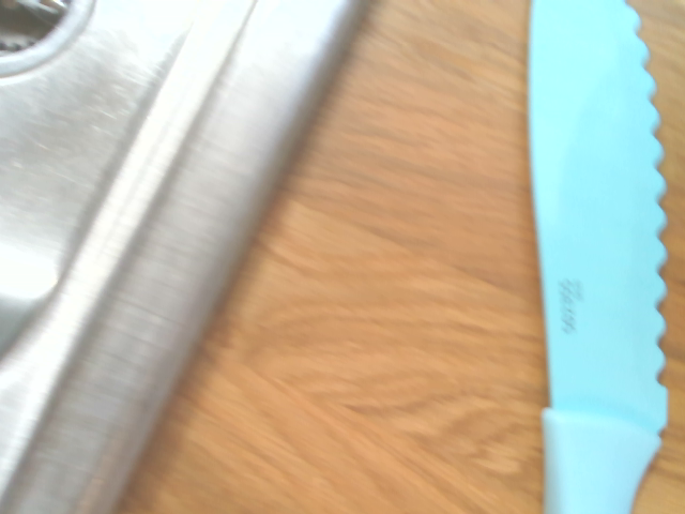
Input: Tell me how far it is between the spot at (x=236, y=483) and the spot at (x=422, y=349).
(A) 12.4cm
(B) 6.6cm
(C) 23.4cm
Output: (B)
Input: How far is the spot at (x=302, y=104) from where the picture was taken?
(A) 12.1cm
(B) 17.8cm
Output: (B)
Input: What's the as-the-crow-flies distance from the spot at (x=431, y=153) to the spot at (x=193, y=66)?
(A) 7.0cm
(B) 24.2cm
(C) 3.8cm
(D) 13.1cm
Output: (A)
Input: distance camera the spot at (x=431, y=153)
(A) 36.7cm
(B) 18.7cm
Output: (B)
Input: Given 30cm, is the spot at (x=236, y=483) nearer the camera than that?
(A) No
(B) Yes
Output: (B)
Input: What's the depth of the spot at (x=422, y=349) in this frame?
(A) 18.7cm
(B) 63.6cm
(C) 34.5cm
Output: (A)
